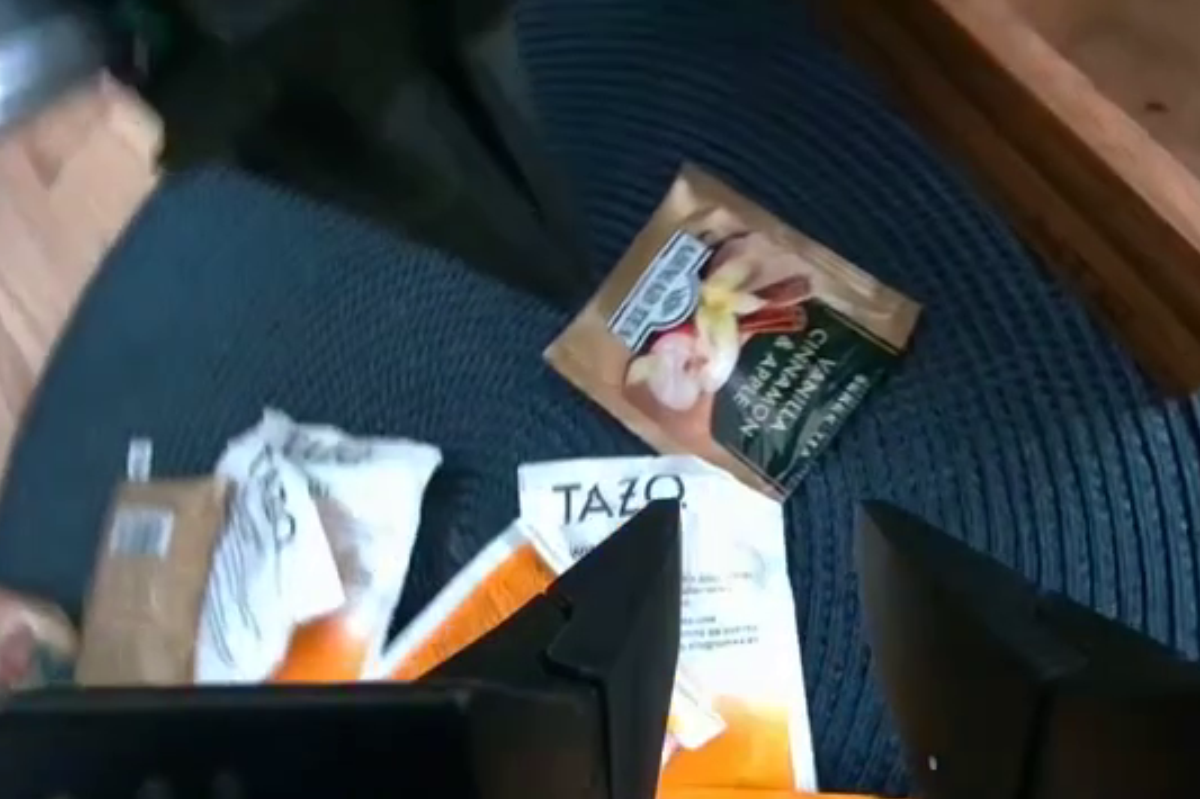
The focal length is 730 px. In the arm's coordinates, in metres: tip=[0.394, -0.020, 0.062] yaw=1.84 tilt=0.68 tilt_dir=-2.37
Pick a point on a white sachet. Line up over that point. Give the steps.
White sachet: at (739, 577)
Spot straight below the gripper: (862, 542)
Error right in the image ≈ -0.028 m
Error up in the image ≈ -0.008 m
Image right, in the arm's axes = (cos(yaw), sin(yaw)) = (cos(1.84), sin(1.84)) = (-0.266, 0.964)
Image up, in the arm's axes = (-sin(yaw), cos(yaw)) = (-0.964, -0.266)
Move = error right * image right + error up * image up = -0.028 * (-0.266, 0.964) + (-0.008) * (-0.964, -0.266) = (0.015, -0.025) m
Target = tip + move = (0.394, -0.020) + (0.015, -0.025) = (0.409, -0.045) m
Distance to move = sqrt(0.015^2 + (-0.025)^2) = 0.029 m
Lined up already (within 0.02 m)? 0.029 >= 0.02, so no
